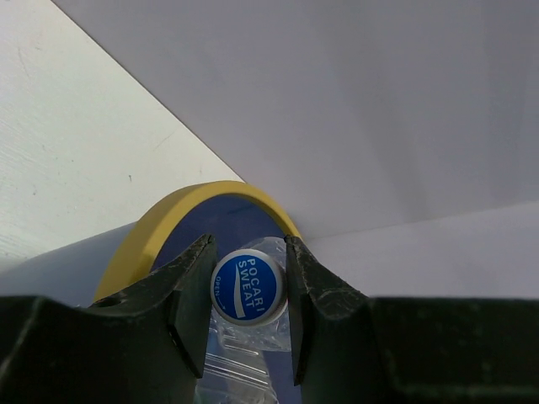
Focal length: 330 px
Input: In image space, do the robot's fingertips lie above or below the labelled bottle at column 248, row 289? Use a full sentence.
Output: In the picture, the robot's fingertips are above the labelled bottle at column 248, row 289.
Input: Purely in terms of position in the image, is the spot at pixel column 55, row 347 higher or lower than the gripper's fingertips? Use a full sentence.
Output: In the image, the spot at pixel column 55, row 347 appears lower than the gripper's fingertips.
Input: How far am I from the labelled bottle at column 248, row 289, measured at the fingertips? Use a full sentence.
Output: Measured at the fingertips, my distance to the labelled bottle at column 248, row 289 is 1.2 inches.
